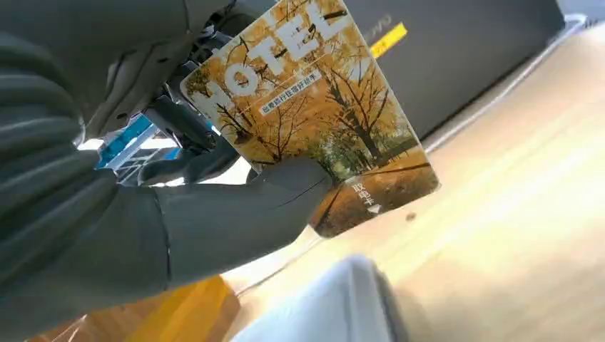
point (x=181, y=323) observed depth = 245mm
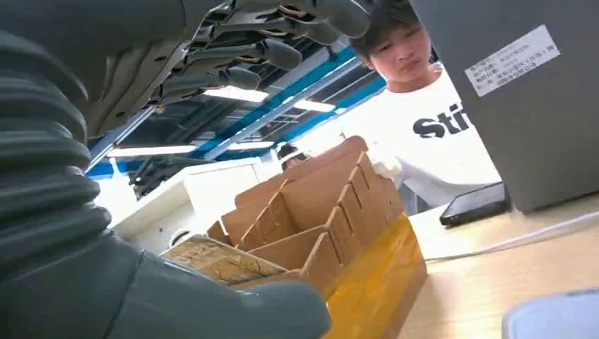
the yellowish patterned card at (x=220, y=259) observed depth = 156mm
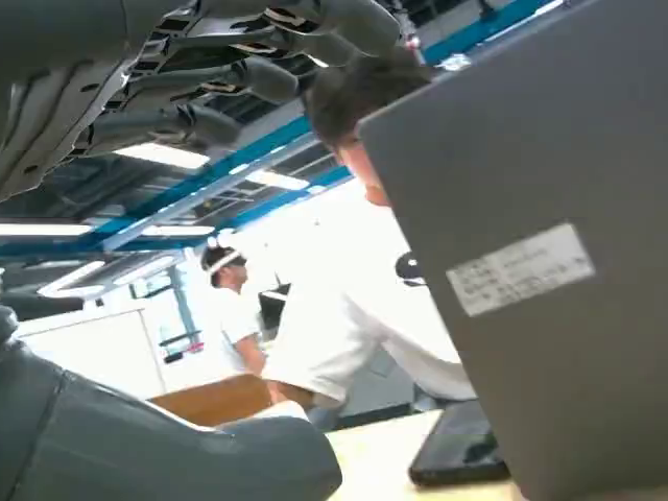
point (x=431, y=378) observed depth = 724mm
